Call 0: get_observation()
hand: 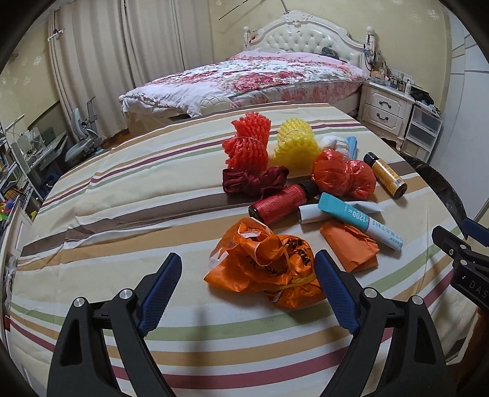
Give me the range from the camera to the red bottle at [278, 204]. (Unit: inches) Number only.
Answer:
6.4
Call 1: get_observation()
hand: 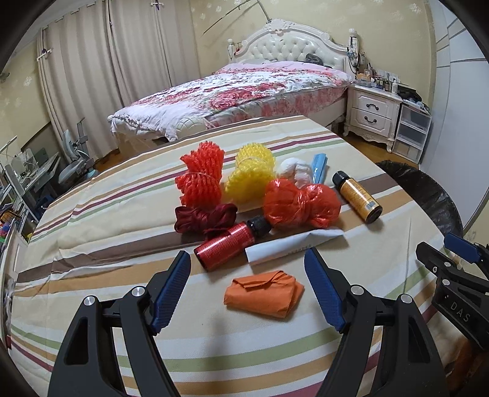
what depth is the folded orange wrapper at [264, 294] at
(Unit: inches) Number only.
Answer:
5.0
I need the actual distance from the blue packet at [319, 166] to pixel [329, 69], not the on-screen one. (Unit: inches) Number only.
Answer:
68.3
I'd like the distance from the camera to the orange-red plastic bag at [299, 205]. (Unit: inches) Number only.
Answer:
6.4
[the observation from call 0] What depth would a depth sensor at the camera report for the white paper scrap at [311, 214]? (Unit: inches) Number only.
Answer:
6.3
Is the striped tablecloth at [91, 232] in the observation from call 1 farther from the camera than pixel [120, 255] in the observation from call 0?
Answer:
yes
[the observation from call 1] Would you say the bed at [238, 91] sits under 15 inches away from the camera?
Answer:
no
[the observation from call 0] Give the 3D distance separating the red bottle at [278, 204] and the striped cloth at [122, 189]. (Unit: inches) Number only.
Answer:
9.0
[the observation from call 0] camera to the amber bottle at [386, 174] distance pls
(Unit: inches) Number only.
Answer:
7.0
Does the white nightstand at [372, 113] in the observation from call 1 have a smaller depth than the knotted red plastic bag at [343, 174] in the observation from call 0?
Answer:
no
